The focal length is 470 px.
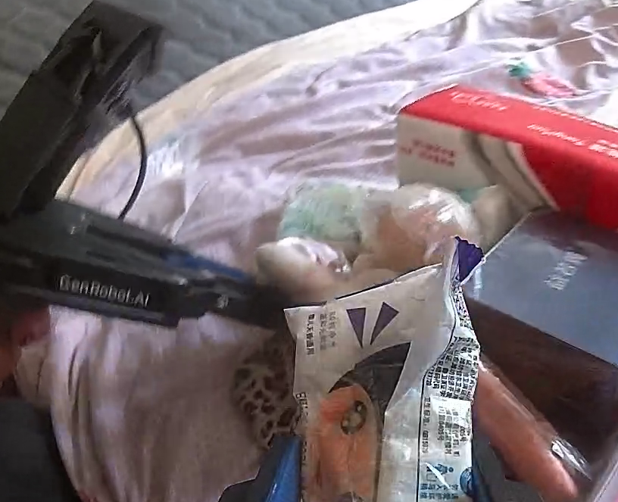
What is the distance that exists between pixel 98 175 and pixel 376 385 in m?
0.45

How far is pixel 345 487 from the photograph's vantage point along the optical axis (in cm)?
9.6

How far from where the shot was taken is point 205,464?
197 millimetres

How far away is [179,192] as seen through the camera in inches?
15.53

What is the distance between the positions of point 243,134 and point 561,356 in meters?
0.38

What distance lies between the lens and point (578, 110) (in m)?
0.38

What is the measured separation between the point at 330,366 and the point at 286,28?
72.1cm

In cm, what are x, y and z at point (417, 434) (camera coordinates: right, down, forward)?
(2.4, 4.1, 9.8)

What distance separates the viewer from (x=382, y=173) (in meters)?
0.35

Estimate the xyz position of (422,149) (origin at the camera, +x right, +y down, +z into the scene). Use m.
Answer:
(0.062, -0.058, 0.253)

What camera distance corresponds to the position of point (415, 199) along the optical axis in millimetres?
218

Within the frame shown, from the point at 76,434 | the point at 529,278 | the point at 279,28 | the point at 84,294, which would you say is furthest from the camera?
the point at 279,28

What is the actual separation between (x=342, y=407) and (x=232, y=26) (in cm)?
68.5

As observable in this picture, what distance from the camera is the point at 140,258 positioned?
0.572 ft

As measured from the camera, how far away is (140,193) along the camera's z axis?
1.364 ft

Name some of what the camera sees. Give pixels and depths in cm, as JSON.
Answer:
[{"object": "dark blue box", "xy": [569, 291], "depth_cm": 15.7}]

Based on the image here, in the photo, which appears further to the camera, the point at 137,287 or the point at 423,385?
the point at 137,287

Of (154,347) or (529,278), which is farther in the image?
(154,347)
